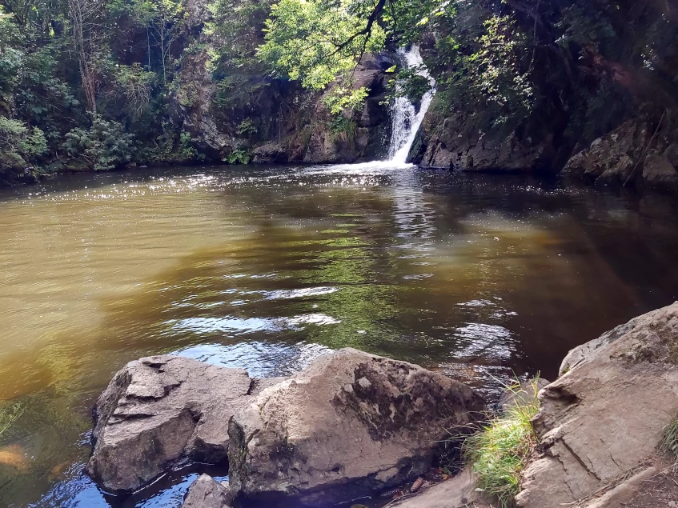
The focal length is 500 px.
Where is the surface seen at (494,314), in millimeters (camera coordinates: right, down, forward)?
(1633, 631, 5201)

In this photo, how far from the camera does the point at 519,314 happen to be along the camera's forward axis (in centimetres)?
516

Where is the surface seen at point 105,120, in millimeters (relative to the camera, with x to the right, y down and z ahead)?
(-11643, -6662, 24929)

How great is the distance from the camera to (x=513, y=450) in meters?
2.54

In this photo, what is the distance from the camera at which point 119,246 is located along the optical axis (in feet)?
27.7

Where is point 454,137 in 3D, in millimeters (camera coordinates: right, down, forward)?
(4301, -4358, 18473)

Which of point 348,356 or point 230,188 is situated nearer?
point 348,356

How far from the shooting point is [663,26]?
9.59 meters

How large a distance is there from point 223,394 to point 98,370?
1508 millimetres

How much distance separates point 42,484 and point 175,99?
27303 millimetres

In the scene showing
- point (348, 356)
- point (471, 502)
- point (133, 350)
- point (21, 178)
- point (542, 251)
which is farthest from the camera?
point (21, 178)

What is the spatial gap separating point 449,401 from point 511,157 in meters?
15.4

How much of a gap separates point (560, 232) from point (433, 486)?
678 cm

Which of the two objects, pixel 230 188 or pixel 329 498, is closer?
pixel 329 498

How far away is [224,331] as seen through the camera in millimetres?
5020

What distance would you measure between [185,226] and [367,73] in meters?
15.9

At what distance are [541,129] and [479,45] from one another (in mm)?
3908

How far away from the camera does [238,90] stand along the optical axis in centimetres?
2526

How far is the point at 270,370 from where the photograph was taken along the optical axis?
4262 mm

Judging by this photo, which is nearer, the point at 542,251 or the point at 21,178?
the point at 542,251

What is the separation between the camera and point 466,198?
1210cm

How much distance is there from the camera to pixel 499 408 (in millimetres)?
3438

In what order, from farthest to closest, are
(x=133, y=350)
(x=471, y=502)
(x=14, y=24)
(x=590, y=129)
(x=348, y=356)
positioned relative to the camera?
(x=14, y=24) → (x=590, y=129) → (x=133, y=350) → (x=348, y=356) → (x=471, y=502)
